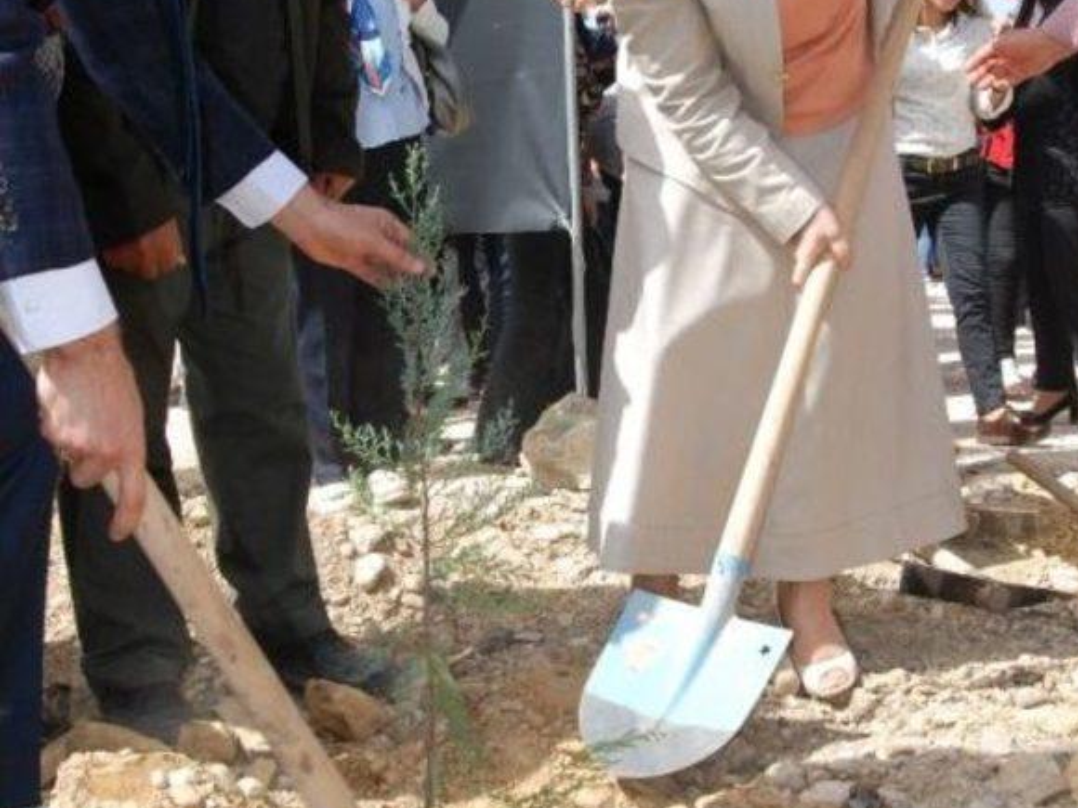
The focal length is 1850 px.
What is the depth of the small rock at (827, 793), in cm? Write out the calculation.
Endpoints: (801, 792), (848, 798)
True size ≈ 7.6 cm
Size in the image = √((848 − 801)² + (798 − 792)²) = 47 px
Depth = focal length × true size / size in the image = 1850 × 7.6 / 47 = 299.1 cm
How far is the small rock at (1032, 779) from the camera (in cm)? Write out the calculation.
Endpoints: (996, 779), (1066, 779)
True size ≈ 10.9 cm
Size in the image = 1066 − 996 = 70 px
Depth = focal length × true size / size in the image = 1850 × 10.9 / 70 = 288.1 cm
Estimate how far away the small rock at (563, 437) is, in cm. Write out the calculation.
Endpoints: (570, 393), (570, 492)
True size ≈ 27.5 cm
Size in the image = 492 − 393 = 99 px
Depth = focal length × true size / size in the image = 1850 × 27.5 / 99 = 513.9 cm
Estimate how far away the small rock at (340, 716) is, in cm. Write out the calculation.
Endpoints: (302, 696), (387, 729)
True size ≈ 16.5 cm
Size in the image = √((387 − 302)² + (729 − 696)²) = 91 px
Depth = focal length × true size / size in the image = 1850 × 16.5 / 91 = 335.4 cm
